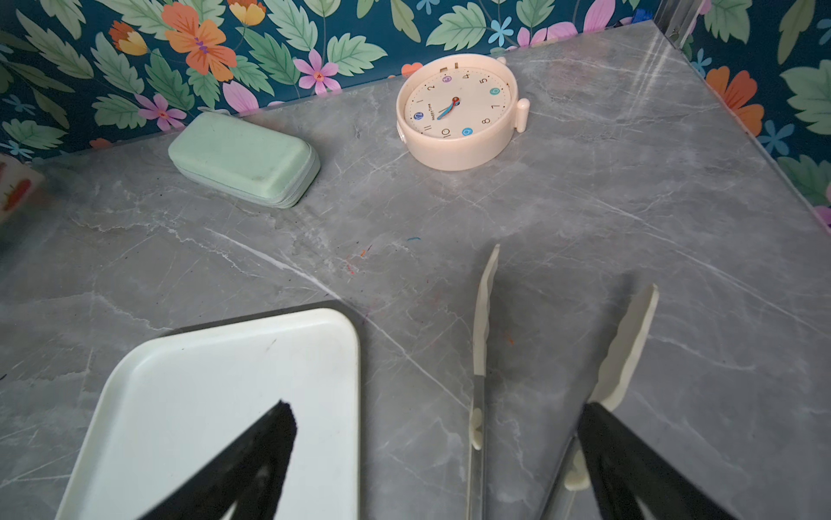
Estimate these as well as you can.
Relative to the gripper, is the pale green container at x=261, y=165 on the left? Yes or no?
Answer: Yes
Current distance from fingertips to the white tray at x=194, y=385? Report lengths in millimetres.
Answer: 252mm
By how much should the gripper move forward to bring its tips level with the pale green container at x=261, y=165? Report lengths in millimetres.
Answer: 235mm
